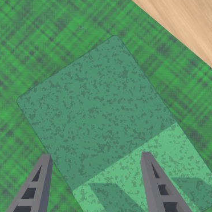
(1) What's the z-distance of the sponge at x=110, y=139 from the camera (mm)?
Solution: 126
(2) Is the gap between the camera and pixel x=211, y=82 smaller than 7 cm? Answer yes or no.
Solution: no
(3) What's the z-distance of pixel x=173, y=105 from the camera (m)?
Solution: 0.154
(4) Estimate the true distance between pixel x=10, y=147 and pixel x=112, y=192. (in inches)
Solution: 3.0
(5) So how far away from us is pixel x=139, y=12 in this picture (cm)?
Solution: 15.8
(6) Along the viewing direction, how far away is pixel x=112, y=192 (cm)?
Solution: 12.4
